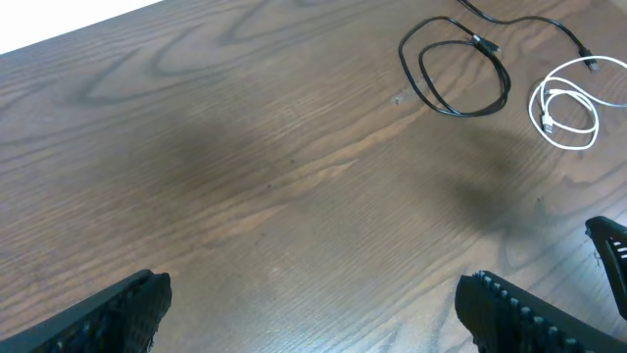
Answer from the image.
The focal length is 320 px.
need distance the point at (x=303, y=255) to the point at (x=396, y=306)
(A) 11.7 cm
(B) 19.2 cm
(A)
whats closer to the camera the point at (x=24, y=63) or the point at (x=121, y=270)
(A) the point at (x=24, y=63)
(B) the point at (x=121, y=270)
(B)
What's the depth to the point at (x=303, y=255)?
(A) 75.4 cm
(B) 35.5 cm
(B)
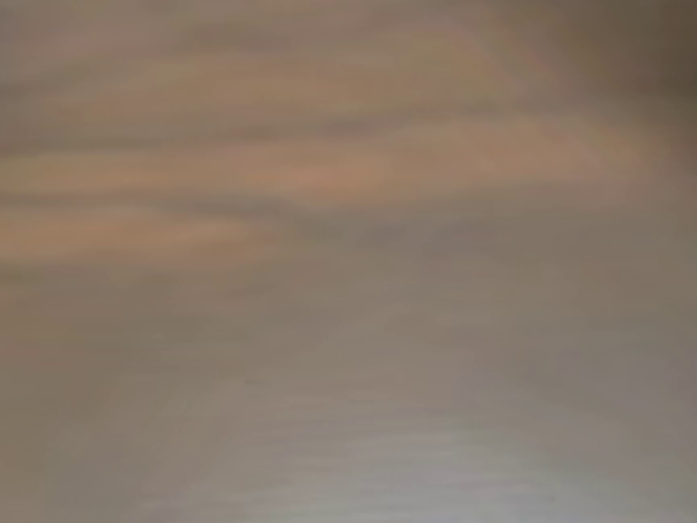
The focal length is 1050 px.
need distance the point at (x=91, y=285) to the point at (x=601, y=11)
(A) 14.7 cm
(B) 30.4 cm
(A)
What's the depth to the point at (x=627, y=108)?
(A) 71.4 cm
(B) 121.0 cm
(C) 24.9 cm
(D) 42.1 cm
(C)
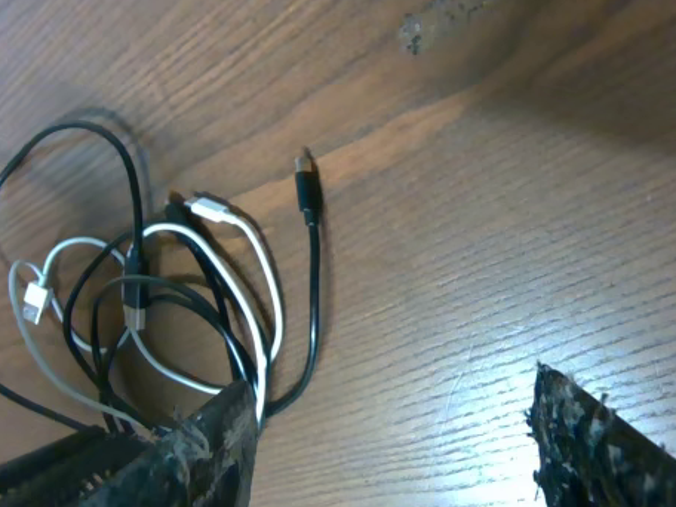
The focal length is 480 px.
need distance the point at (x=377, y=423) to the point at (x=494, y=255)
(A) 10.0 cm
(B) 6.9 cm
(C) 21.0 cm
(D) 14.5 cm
(A)
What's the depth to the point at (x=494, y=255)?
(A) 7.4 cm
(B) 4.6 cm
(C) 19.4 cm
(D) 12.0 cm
(C)
